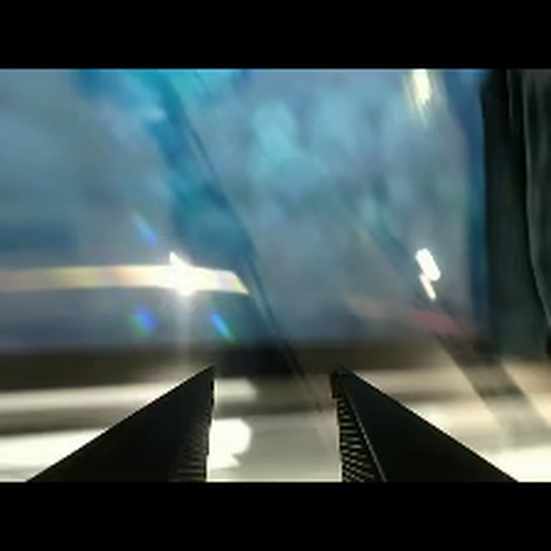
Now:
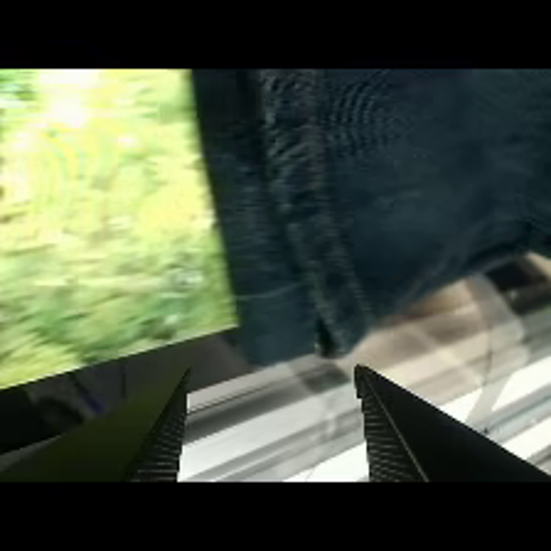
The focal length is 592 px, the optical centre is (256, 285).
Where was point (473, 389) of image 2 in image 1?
out of view
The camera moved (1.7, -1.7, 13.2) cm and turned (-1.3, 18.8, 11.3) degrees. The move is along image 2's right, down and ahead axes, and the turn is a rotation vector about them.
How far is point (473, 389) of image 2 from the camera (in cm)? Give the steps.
Same point in image 1: out of view, so can't triangulate
Depth ~ 43.8 cm
